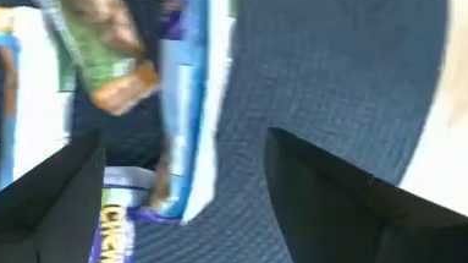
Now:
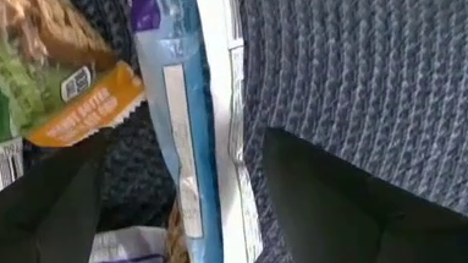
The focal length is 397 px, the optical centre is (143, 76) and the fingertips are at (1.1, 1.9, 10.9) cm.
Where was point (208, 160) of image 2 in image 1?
[195, 128]
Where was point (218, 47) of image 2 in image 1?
[217, 61]
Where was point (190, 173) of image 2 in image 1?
[181, 133]
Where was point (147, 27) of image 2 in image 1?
[174, 38]
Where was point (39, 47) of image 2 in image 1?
[110, 39]
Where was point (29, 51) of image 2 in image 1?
[105, 41]
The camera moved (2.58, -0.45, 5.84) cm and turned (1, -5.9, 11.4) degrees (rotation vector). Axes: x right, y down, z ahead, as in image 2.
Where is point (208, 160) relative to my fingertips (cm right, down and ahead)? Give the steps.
Match in image 1: (195, 128)
Lens distortion: small
Corrected for the turn = (195, 128) rotated by (-1, 5.9, -11.4) degrees = (247, 120)
Disparity in y = 120 - 160 = -40 px
Pixels from centre = 120 - 76 = 44 px
Depth = (focal length * move down - pixels from centre * move ahead) / disparity = (397 * (-0.45) - 44 * 5.84) / (-40) = (-178.65 - 256.96) / (-40) = -435.61 / (-40) = 10.9 cm
Right of the camera = (x - centre x) * depth / focal length = (208 - 143) * 10.9 / 397 = 1.8 cm
Down from the camera = (y - centre y) * depth / focal length = (160 - 76) * 10.9 / 397 = 2.3 cm
Offset = (right, down, depth) - fingertips = (1.8, 2.3, 10.9) - (1.1, 1.9, 10.9) = (0.7, 0.4, 0.0) cm
Would closing now pinch that exact spot? yes
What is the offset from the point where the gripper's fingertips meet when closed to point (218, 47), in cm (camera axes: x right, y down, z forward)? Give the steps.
Match in image 1: (217, 61)
Lens distortion: small
Corrected for the turn = (217, 61) rotated by (-1, 5.9, -11.4) degrees = (256, 49)
Disparity in x = 256 - 218 = 38 px
Pixels from centre = 256 - 143 = 113 px
Depth = (focal length * move right - pixels from centre * move ahead) / disparity = (397 * 2.58 - 113 * 5.84) / 38 = (1024.26 - 659.92) / 38 = 364.34 / 38 = 9.6 cm
Right of the camera = (x - centre x) * depth / focal length = (218 - 143) * 9.6 / 397 = 1.8 cm
Down from the camera = (y - centre y) * depth / focal length = (47 - 76) * 9.6 / 397 = -0.7 cm
Offset = (right, down, depth) - fingertips = (1.8, -0.7, 9.6) - (1.1, 1.9, 10.9) = (0.7, -2.6, -1.3) cm
Would closing now pinch that exact spot? no
